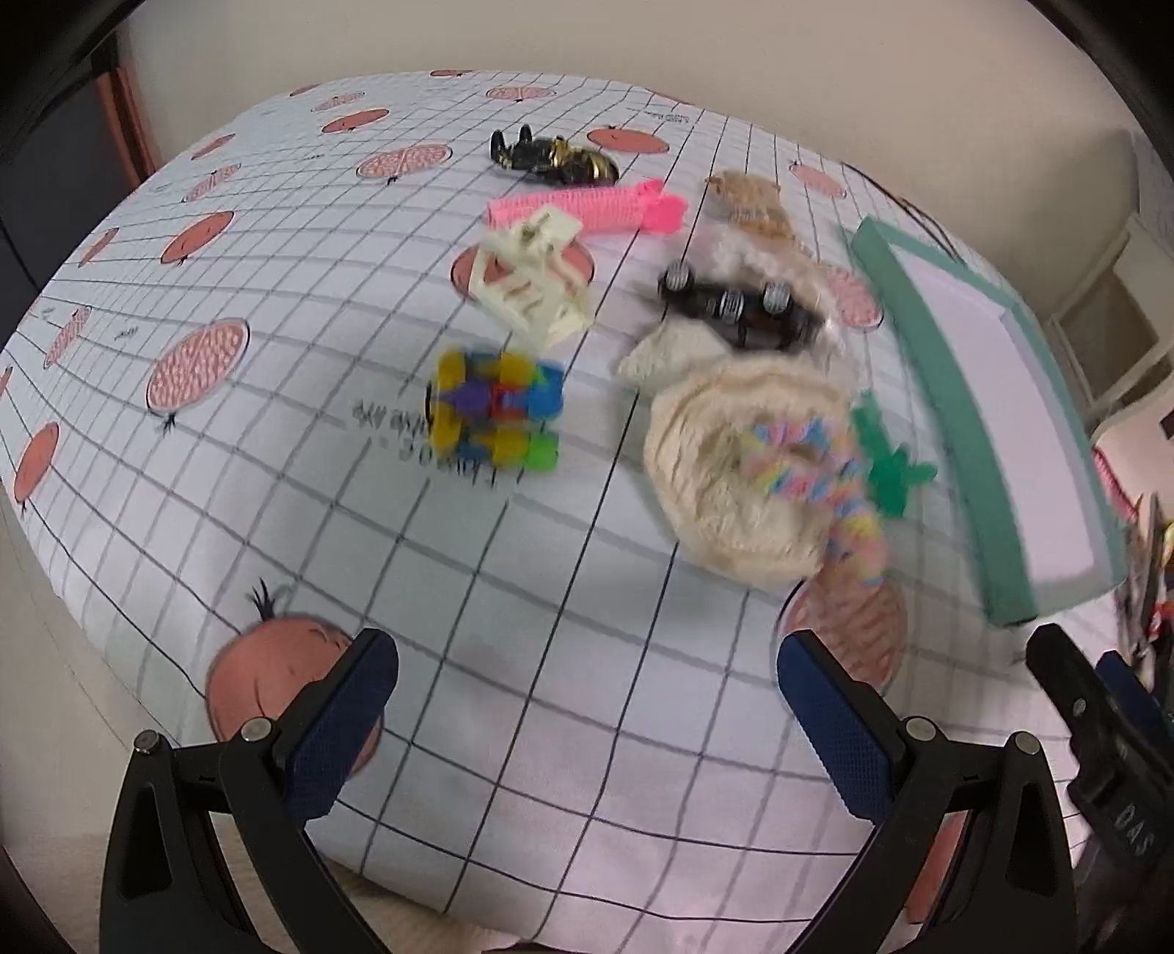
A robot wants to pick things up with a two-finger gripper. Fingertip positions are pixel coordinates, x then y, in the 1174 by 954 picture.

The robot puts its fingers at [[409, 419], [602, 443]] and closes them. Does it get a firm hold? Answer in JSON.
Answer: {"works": true}

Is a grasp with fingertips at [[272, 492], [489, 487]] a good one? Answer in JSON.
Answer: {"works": false, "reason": "slips"}

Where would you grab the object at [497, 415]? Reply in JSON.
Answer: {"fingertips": [[425, 540], [552, 349]]}

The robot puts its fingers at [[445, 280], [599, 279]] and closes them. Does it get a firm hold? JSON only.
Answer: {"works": true}

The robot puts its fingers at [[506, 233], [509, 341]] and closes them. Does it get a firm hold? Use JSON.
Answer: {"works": true}

